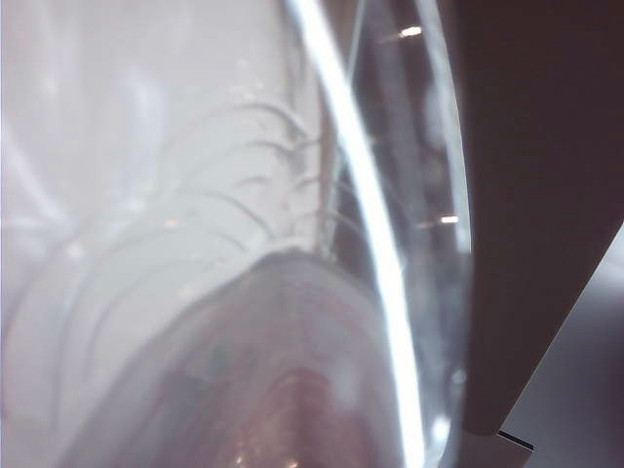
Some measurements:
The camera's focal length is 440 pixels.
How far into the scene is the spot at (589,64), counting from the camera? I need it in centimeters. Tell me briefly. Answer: The camera is separated from the spot at (589,64) by 42.6 cm.
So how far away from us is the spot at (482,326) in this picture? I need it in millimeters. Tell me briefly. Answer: Looking through the camera, the spot at (482,326) is about 615 mm away.
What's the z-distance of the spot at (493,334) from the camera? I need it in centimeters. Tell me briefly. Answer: The z-distance from the camera to the spot at (493,334) is 61.3 cm.
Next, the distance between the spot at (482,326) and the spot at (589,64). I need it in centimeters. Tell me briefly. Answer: The spot at (482,326) and the spot at (589,64) are 34.8 cm apart.
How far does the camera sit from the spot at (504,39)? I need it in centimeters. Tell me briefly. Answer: In camera coordinates, the spot at (504,39) has a depth of 45.1 cm.
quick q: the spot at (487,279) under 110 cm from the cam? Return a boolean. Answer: true
